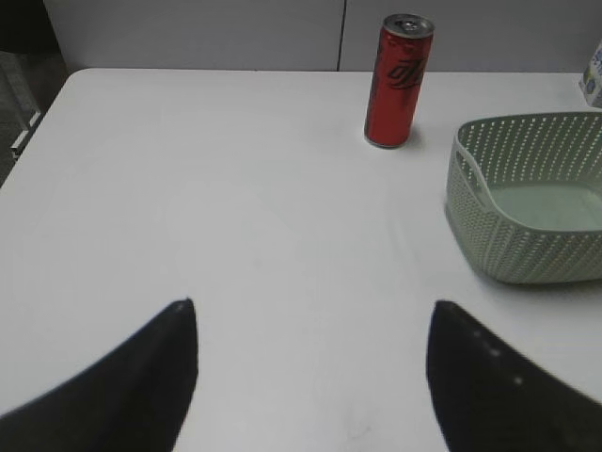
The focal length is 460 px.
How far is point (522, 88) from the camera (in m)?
0.653
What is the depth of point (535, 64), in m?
0.711
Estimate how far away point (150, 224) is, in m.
0.467
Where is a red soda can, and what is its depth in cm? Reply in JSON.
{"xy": [398, 81], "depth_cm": 50.0}
